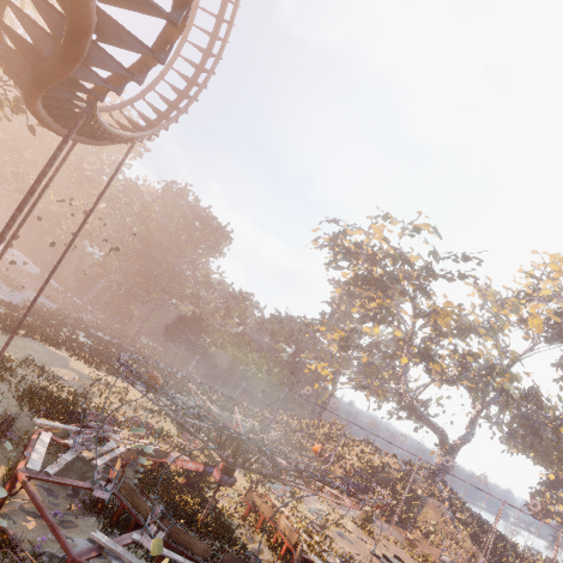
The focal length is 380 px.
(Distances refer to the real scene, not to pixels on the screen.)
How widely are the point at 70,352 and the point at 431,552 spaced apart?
31.9 meters

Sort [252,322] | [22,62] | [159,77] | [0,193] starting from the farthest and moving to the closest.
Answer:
[252,322] → [0,193] → [159,77] → [22,62]

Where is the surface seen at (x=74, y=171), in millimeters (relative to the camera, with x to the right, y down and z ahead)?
(-32673, -16813, 60934)

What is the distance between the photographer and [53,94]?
28.4 feet

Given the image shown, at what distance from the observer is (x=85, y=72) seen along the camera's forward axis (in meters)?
7.52

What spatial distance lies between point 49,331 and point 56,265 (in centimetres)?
1837

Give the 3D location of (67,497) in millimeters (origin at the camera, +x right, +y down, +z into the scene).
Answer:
(-6627, 6725, 10938)

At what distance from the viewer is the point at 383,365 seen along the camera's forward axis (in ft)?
221

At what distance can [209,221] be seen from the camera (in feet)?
225

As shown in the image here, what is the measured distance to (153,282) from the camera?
64730mm

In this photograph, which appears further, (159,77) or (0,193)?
(0,193)

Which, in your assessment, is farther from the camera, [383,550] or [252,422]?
[252,422]

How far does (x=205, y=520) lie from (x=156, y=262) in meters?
54.7

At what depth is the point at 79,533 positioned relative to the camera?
28.8 feet

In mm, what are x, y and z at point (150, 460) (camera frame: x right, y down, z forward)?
(-5125, 7029, 14059)

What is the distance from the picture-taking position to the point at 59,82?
7.28 metres

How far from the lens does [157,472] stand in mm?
14375

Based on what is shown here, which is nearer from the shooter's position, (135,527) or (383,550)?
(135,527)

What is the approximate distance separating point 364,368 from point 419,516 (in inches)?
1110

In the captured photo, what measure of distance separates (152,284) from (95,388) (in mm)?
42808

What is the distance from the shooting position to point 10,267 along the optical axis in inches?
2939

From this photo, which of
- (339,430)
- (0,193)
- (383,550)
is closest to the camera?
(383,550)

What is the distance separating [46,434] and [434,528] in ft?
103
